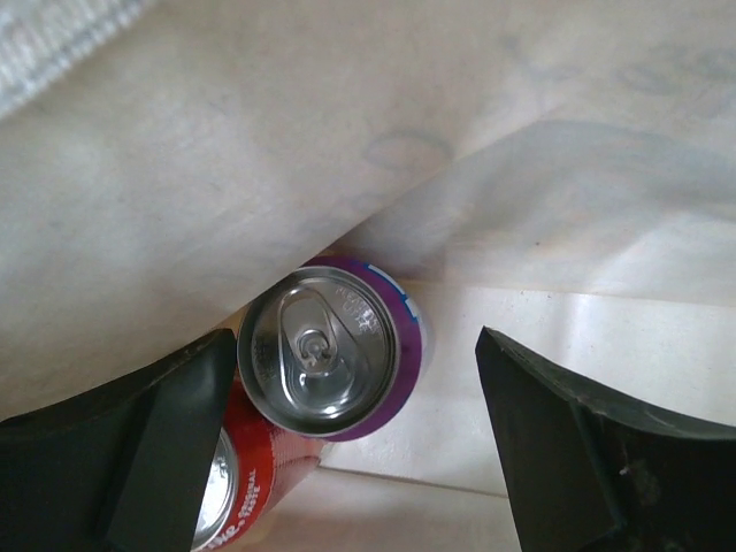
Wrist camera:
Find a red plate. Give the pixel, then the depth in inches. Red plate not visible
